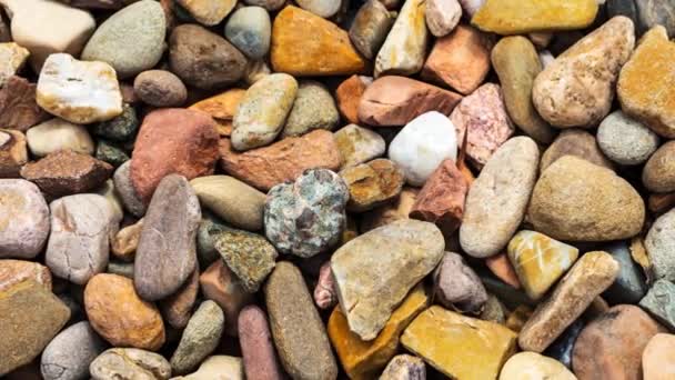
**Say the depth of the flat oval stone at <501, 199>. Answer in a sentence.**
I'd estimate 37.4 cm.

**For this image, is the yellow stone at <312, 46> less than 70 cm away from the camera? Answer yes or no.**
yes

**What's the straight distance from the rock at <167, 240> over to point <582, 109>? Tell me briefly.**
14.7 cm or so.

